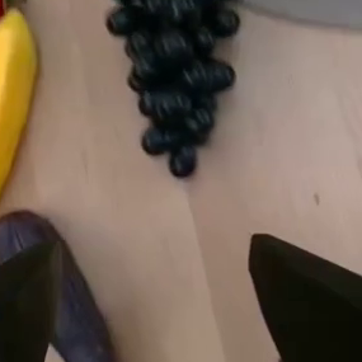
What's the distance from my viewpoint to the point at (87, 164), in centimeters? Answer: I'd say 25.4cm.
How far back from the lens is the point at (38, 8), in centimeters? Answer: It's roughly 26.6cm from the lens.
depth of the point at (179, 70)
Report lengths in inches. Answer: 8.0in.
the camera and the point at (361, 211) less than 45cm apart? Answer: yes
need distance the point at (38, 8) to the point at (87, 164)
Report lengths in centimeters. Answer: Straight line: 11.2cm.
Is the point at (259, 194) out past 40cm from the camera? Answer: no
